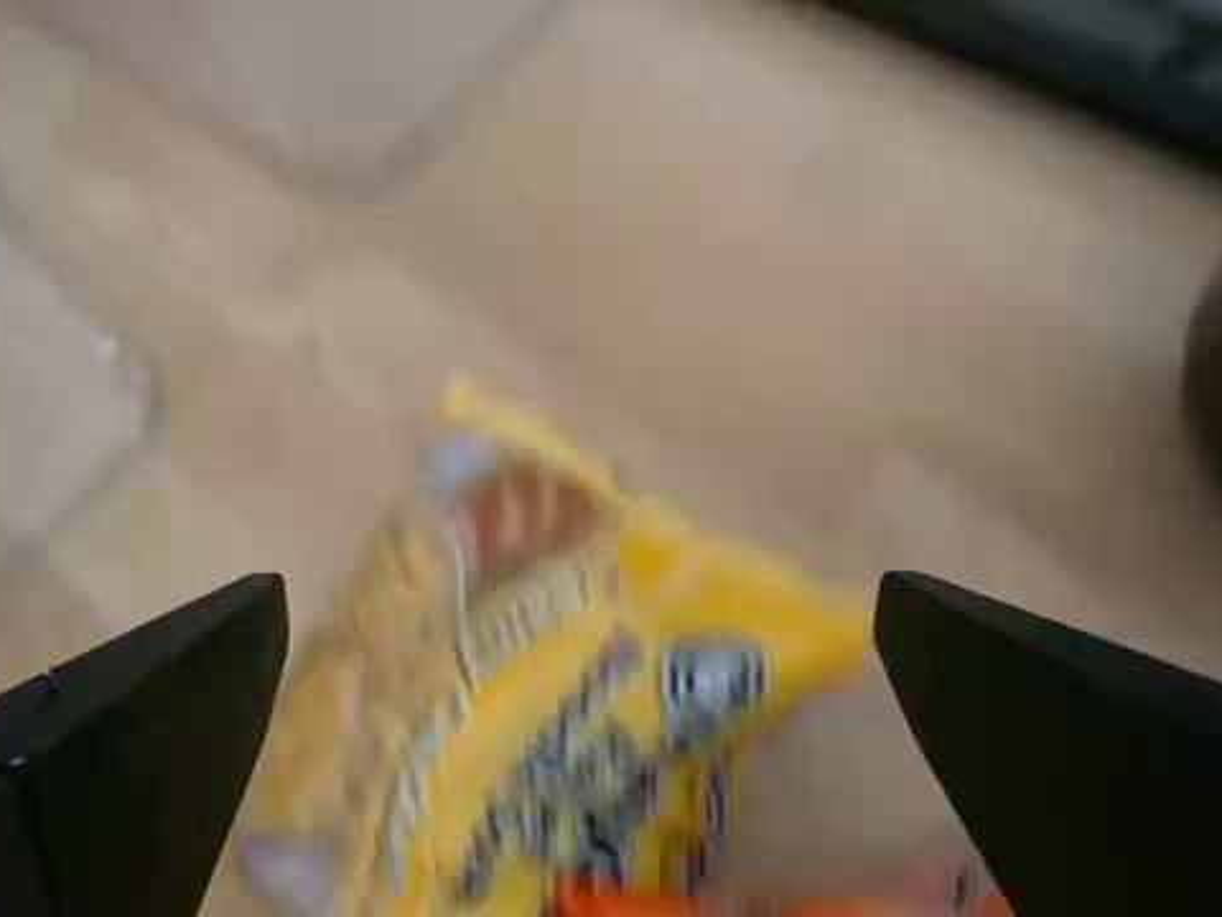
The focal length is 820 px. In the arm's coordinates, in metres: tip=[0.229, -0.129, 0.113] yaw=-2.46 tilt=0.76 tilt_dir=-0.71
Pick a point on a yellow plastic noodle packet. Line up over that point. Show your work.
Yellow plastic noodle packet: pixel (561, 648)
Spot straight below the gripper: (609, 672)
Gap right in the image ≈ -0.010 m
Gap up in the image ≈ 0.005 m
Image right, in the arm's axes = (cos(yaw), sin(yaw)) = (cos(-2.46), sin(-2.46)) = (-0.777, -0.630)
Image up, in the arm's axes = (-sin(yaw), cos(yaw)) = (0.630, -0.777)
Move = gap right * image right + gap up * image up = -0.010 * (-0.777, -0.630) + 0.005 * (0.630, -0.777) = (0.011, 0.002) m
New position = tip + move = (0.229, -0.129) + (0.011, 0.002) = (0.240, -0.127) m
Distance to move = sqrt(0.011^2 + 0.002^2) = 0.011 m
Already lined up (within 0.02 m)? 0.011 < 0.02, so yes
